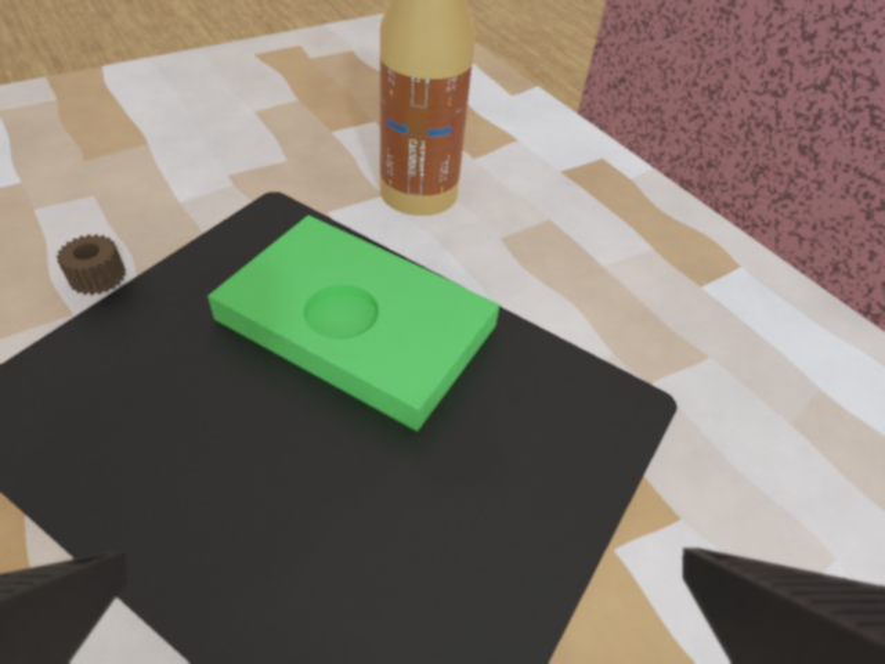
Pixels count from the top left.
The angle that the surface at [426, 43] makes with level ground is 69°.
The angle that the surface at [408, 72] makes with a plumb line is 1°.
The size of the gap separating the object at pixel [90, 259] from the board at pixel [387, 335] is 5.8 centimeters.
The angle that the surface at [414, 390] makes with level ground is 0°.
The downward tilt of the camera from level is 48°.
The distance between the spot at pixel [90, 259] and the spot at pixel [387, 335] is 15.6 centimeters.
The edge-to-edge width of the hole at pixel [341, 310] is 3.6 centimeters.
